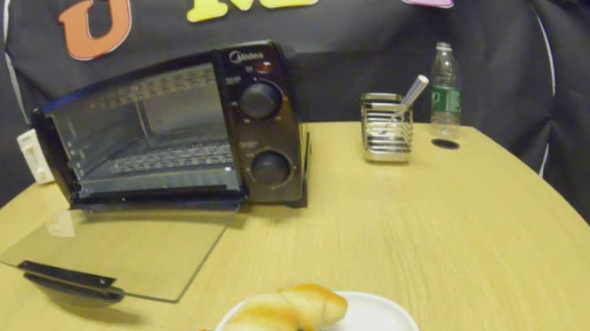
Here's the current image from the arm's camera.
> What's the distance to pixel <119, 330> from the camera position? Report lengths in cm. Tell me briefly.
It's 16 cm away.
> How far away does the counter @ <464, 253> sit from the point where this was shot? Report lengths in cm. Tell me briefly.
About 22 cm from the camera.
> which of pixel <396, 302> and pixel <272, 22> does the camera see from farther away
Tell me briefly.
Pixel <272, 22>.
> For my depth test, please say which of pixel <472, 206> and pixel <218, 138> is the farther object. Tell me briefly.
I think pixel <218, 138>.
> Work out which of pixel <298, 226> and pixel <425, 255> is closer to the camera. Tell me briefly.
The nearer one is pixel <425, 255>.
